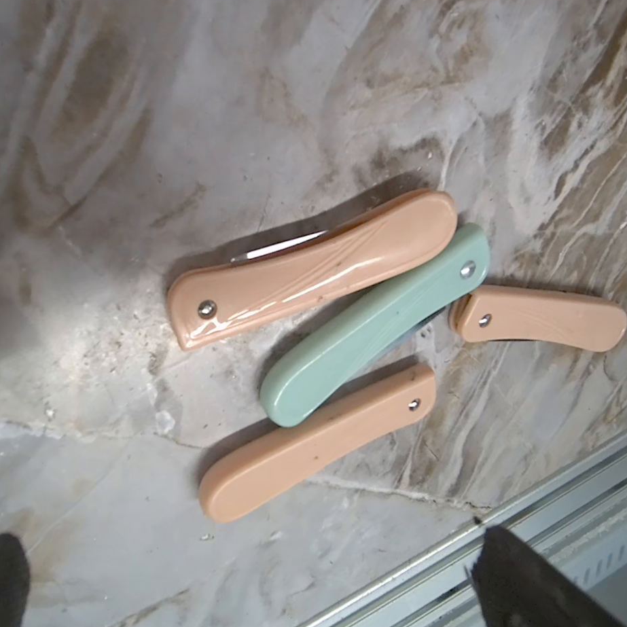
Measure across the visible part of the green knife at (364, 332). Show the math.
Real size ≈ 9.6 cm
Opposite edges: (265, 409), (486, 239)
Size in pixels = √((486 - 265)² + (409 - 239)²) = 279 px
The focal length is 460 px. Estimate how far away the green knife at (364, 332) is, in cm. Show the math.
Distance from the camera = focal length × real size / size in pixels = 460 × 9.6 / 279 = 15.8 cm
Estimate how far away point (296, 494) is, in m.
0.187
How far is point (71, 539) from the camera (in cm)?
15.6
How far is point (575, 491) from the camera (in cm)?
26.7
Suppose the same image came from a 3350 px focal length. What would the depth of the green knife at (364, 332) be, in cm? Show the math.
Distance from the camera = focal length × real size / size in pixels = 3350 × 9.6 / 279 = 115.3 cm
